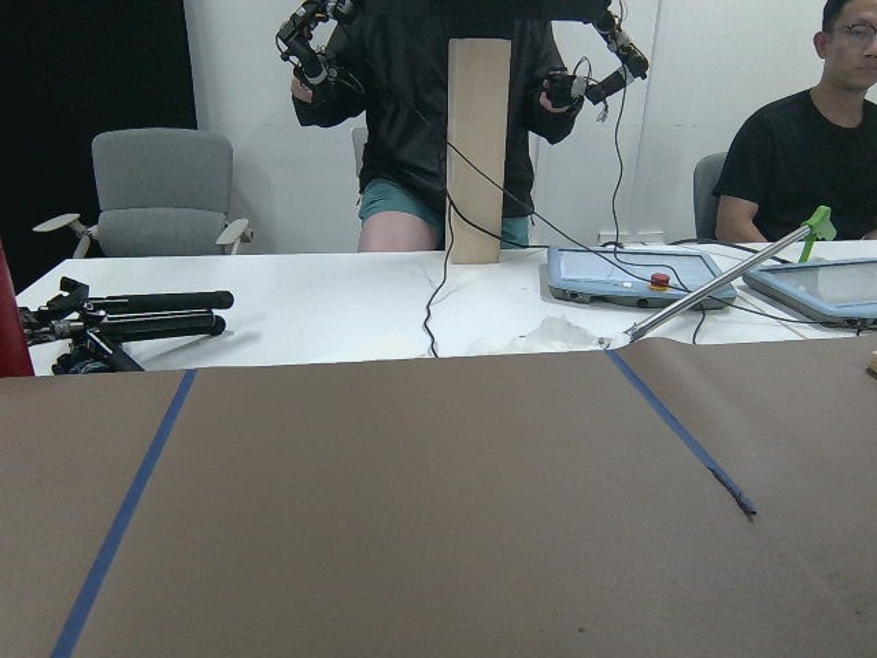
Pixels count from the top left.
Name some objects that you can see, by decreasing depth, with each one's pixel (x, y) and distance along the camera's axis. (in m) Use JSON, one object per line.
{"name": "gray office chair", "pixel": [162, 191], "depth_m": 2.045}
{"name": "gray office chair", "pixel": [707, 170], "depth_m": 1.758}
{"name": "silver metal rod", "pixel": [637, 331], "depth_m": 0.875}
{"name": "black tripod", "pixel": [96, 328], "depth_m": 0.732}

